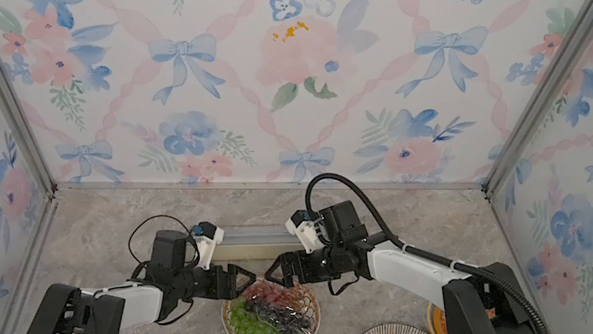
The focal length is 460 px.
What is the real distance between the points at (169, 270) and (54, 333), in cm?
28.8
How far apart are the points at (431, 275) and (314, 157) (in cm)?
64.2
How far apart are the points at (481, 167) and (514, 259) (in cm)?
26.1
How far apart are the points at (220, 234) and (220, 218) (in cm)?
25.5
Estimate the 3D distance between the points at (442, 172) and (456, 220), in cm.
15.0
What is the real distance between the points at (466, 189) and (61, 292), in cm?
108.2
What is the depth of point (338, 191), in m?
1.234
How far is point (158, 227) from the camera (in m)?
1.149
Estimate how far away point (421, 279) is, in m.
0.644
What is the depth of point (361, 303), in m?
1.015
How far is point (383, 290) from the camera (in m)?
1.038
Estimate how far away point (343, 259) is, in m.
0.791
